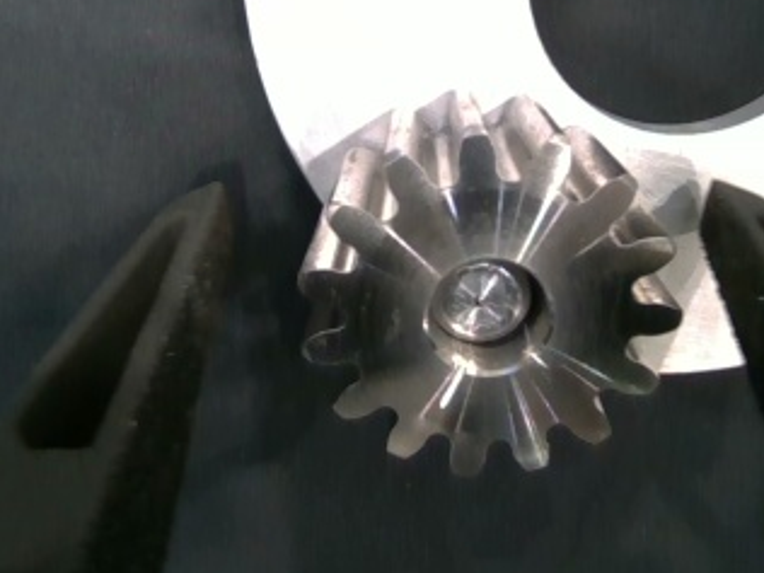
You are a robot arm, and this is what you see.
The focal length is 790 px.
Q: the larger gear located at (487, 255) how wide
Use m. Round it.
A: 0.05 meters.
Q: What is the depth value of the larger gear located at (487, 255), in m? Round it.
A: 0.10 meters.
